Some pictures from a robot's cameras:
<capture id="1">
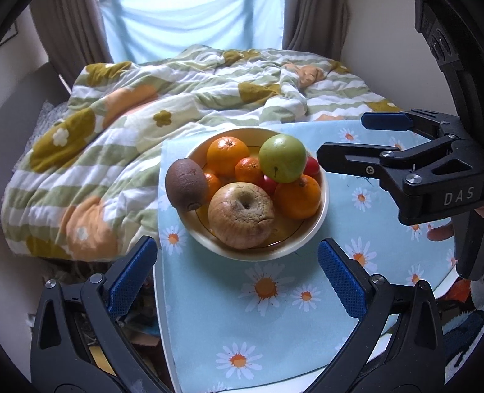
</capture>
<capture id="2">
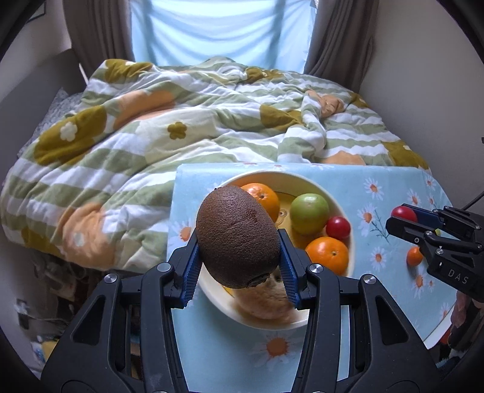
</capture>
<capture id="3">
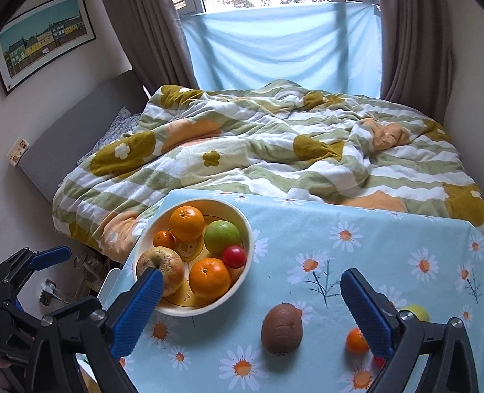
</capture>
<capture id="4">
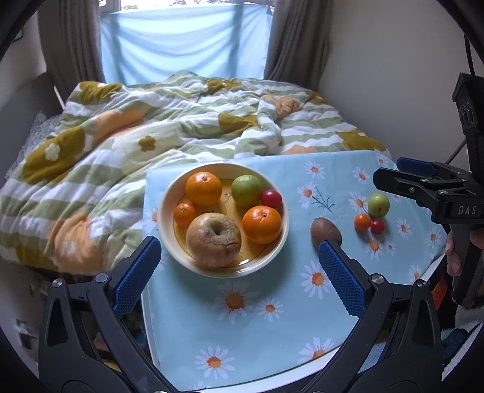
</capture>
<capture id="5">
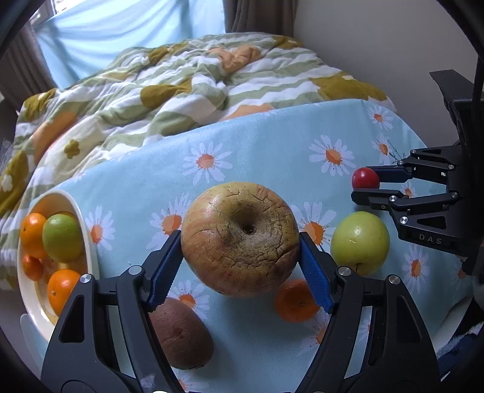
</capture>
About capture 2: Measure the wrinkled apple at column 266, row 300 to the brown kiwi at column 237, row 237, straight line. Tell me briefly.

Looks like 7.9 cm.

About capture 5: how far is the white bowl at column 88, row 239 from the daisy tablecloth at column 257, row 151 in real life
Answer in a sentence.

The distance is about 19.5 cm.

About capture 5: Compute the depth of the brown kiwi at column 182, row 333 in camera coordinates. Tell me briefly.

About 9.3 cm.

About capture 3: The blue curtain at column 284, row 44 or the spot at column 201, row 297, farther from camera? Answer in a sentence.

That's the blue curtain at column 284, row 44.

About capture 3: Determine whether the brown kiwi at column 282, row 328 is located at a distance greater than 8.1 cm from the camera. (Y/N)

Y.

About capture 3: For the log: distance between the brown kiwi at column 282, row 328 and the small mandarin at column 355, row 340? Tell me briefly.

approx 8.9 cm

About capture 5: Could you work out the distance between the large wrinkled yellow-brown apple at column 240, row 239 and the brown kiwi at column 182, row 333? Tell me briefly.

Close to 8.5 cm.

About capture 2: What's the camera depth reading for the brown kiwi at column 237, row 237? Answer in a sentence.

The camera is 9.2 cm from the brown kiwi at column 237, row 237.

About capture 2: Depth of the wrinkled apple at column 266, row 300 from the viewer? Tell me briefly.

12.8 cm, roughly.

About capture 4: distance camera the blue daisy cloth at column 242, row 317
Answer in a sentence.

The blue daisy cloth at column 242, row 317 sits about 20.4 cm away.

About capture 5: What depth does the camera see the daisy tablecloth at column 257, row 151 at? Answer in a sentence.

Its depth is about 20.1 cm.

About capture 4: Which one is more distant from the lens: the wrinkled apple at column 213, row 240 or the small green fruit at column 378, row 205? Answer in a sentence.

I'd go with the small green fruit.

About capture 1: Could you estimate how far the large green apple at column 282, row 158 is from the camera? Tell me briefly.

Depth: 18.9 cm.

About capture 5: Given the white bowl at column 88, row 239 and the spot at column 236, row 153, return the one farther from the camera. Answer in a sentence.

The spot at column 236, row 153 is the more distant one.

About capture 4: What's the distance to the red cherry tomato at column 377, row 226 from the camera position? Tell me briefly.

Maybe 29.1 cm.

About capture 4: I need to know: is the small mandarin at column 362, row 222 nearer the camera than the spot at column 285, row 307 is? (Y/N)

N.

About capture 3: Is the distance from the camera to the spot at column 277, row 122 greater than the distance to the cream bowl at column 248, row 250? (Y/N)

Y.

